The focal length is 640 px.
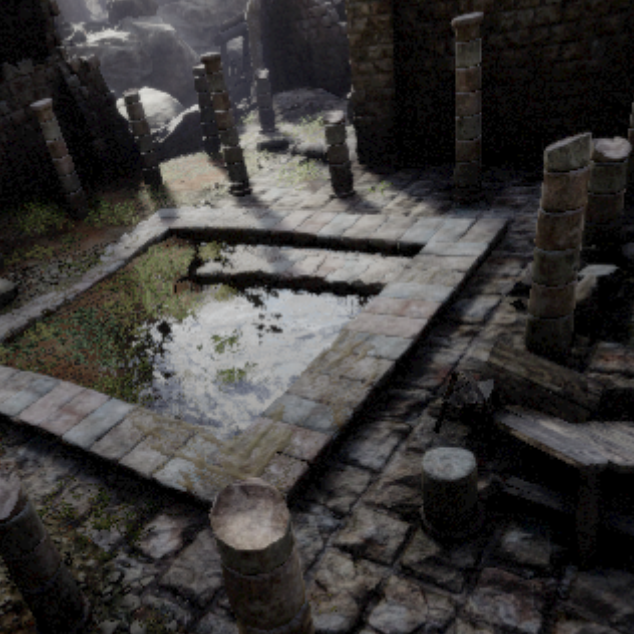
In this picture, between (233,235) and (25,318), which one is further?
(233,235)

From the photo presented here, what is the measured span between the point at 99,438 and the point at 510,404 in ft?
20.2

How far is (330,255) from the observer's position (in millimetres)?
16061

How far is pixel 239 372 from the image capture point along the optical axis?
39.3 feet

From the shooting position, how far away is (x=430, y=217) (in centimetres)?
1566

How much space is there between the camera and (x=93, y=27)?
3613 centimetres

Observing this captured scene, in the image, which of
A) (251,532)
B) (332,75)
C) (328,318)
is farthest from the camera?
(332,75)

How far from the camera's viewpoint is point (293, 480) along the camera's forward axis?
851 cm

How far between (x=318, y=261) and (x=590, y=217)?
5795 mm

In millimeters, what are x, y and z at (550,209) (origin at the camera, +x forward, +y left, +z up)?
(9125, -2858, 1278)

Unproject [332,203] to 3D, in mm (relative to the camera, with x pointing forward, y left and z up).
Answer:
(18509, -262, 2984)

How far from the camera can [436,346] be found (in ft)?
37.3

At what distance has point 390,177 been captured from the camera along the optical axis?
1973cm

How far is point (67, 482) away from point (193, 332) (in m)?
5.14

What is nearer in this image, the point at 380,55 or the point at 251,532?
the point at 251,532

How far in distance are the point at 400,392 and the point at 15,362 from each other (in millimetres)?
8130

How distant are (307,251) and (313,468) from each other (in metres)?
8.31

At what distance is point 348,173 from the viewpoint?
18.6 metres

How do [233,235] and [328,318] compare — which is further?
[233,235]

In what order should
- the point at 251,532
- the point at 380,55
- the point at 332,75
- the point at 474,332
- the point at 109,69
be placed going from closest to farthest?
the point at 251,532 → the point at 474,332 → the point at 380,55 → the point at 332,75 → the point at 109,69

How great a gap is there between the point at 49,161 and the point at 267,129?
31.5 ft

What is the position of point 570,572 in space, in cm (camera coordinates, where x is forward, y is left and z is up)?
(714, -265, -276)

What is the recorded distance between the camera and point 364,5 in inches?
740
